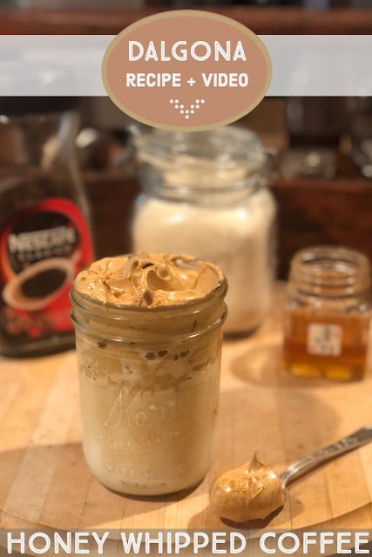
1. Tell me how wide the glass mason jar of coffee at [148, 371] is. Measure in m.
0.080 metres.
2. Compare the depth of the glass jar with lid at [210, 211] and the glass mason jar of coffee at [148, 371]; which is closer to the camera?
The glass mason jar of coffee.
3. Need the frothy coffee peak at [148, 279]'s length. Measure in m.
0.086 metres.
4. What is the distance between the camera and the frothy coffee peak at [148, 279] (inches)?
26.8 inches.
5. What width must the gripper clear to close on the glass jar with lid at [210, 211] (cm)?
11.6 centimetres.
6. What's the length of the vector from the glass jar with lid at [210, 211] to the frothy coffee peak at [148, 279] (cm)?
21.4 centimetres.
